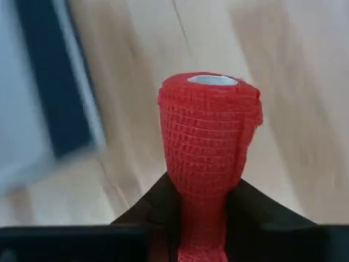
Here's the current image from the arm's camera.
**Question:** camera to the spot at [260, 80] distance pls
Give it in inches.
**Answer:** 7.9 in.

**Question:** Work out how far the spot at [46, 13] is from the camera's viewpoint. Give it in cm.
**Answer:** 25.1 cm.

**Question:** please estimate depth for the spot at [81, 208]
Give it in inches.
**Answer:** 9.4 in.

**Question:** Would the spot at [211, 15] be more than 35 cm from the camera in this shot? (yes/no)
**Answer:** No.

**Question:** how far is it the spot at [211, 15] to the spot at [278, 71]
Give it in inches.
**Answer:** 3.1 in.

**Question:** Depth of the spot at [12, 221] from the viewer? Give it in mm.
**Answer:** 262 mm.

